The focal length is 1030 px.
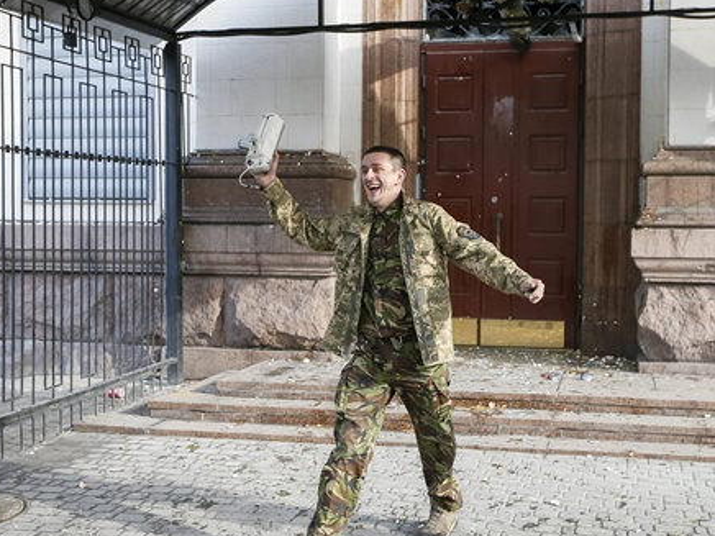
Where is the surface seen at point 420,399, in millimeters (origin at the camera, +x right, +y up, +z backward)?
(321, -665, -5216)

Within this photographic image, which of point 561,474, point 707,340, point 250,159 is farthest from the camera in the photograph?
point 707,340

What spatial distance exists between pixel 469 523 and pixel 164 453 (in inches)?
104

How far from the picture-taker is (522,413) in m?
7.87

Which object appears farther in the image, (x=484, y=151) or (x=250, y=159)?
(x=484, y=151)

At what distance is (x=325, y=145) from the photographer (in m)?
10.2

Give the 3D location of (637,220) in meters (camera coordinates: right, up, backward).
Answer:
(2.69, 0.46, -9.82)

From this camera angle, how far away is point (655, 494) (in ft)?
20.7

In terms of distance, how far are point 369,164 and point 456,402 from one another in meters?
3.47

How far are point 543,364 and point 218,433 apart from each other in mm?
3338

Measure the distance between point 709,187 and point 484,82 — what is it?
261 centimetres

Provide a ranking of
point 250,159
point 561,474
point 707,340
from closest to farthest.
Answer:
point 250,159
point 561,474
point 707,340

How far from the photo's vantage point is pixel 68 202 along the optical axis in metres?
10.7

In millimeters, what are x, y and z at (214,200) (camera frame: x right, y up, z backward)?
(-1430, 671, -10272)

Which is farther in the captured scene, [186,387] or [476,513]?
[186,387]

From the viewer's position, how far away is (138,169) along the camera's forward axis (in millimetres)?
11168

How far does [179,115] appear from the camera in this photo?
9.94m

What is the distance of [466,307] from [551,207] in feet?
4.50

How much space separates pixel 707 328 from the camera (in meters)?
9.03

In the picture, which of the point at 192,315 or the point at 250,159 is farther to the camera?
the point at 192,315

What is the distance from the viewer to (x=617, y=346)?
1020 centimetres

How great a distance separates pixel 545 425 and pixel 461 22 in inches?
121

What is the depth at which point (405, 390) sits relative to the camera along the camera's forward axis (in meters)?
5.24
